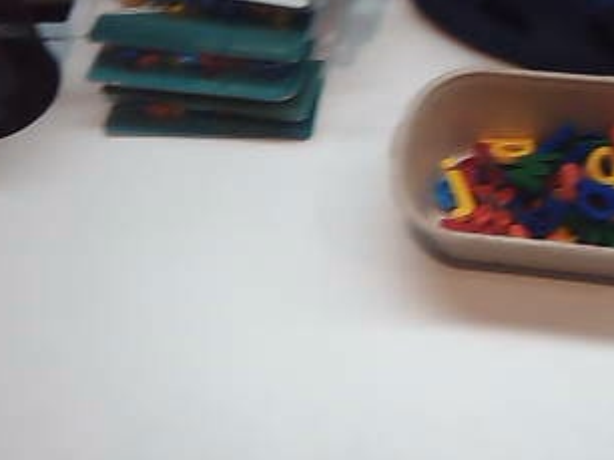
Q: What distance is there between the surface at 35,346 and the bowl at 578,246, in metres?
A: about 0.289m
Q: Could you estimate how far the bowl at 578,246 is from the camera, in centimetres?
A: about 42.6cm
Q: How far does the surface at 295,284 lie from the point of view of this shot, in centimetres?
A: about 49.9cm
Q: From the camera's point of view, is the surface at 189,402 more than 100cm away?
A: no
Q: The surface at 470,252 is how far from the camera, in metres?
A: about 0.464m
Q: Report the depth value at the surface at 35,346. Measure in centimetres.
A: about 50.3cm
